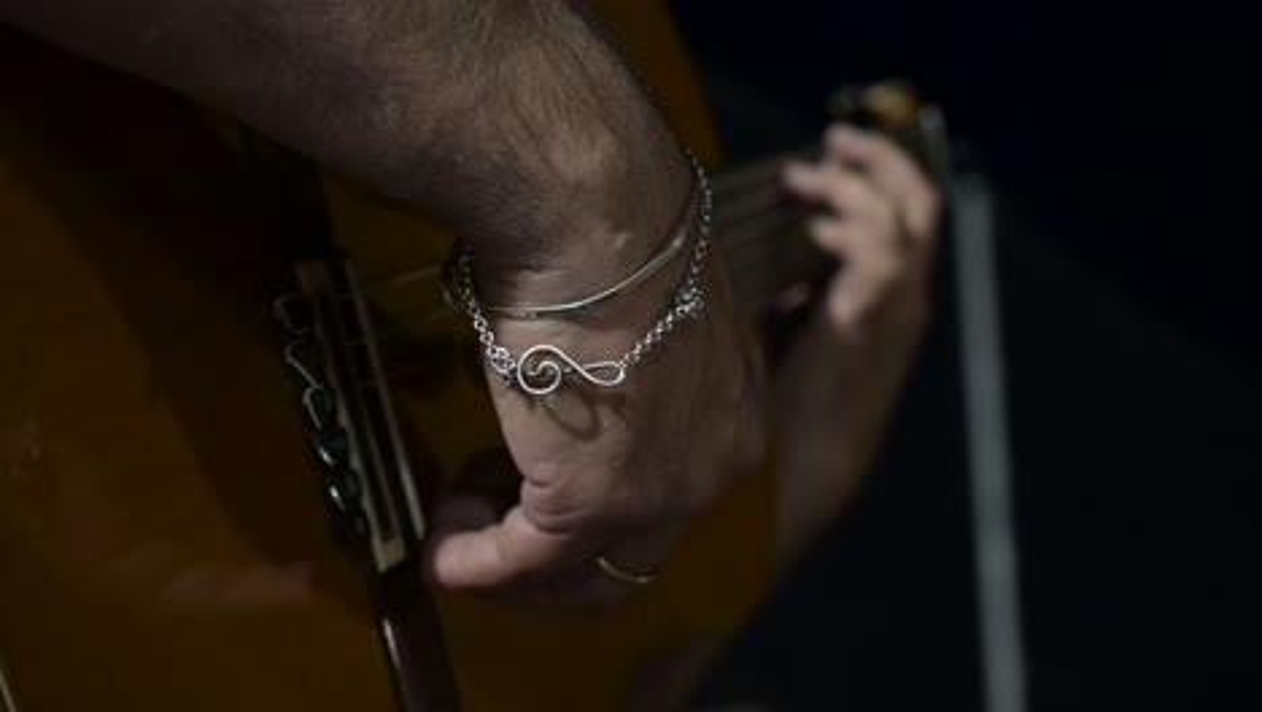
1. Set the gripper width for the silver bracelet located at x=559, y=362: how wide is it?
6.2 cm
2. longest dimension the treble clef charm
2.9 cm
3. Quick one: depth of the silver bracelet located at x=559, y=362?
76.8 cm
4. distance camera the guitar neck
113.1 cm
